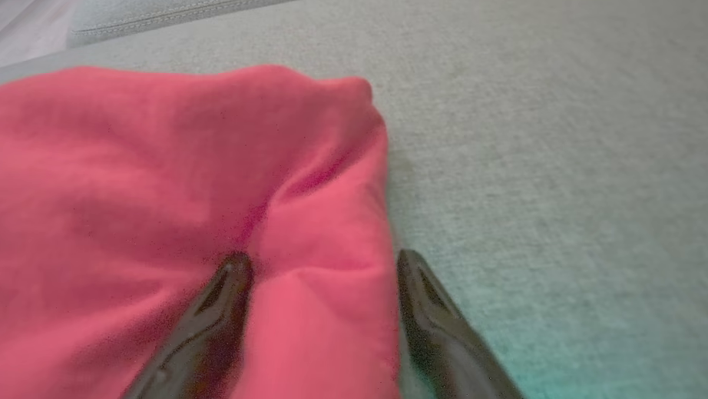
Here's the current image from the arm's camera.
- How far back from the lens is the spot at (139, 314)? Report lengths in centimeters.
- 8.0cm
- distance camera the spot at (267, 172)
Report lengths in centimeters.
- 10.2cm
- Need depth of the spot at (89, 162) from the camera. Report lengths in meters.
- 0.090m
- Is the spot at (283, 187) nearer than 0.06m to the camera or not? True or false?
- False
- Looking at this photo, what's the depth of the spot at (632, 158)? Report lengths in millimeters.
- 126mm
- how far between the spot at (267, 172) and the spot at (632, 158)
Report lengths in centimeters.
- 11.3cm
